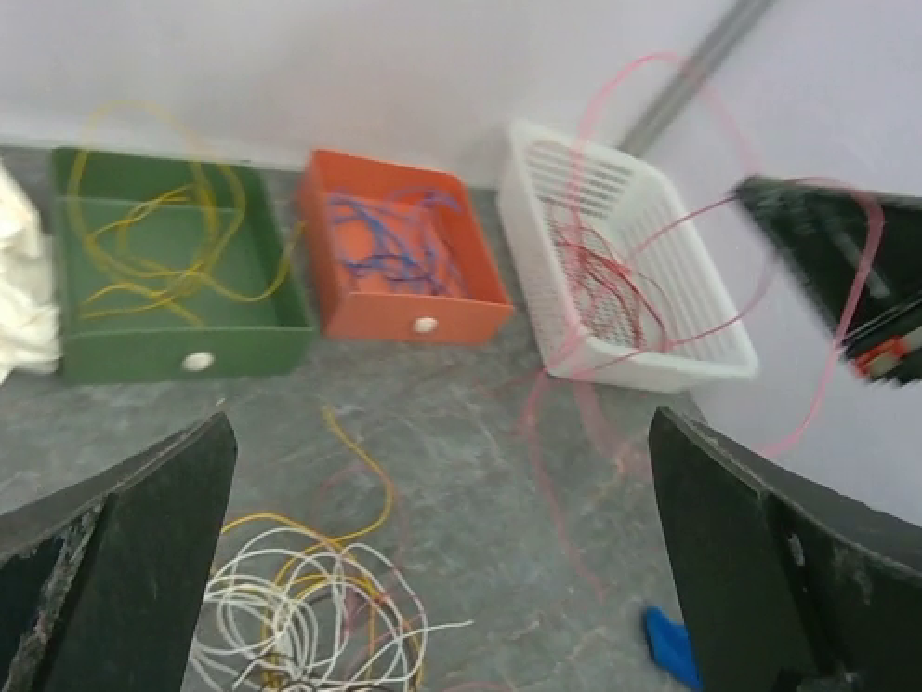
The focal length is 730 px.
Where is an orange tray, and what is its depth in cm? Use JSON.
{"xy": [357, 306], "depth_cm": 65.6}
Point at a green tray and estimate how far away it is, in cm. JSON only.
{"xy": [263, 337], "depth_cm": 57.8}
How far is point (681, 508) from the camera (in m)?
0.13
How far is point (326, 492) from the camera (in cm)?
59.1
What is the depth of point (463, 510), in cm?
64.5
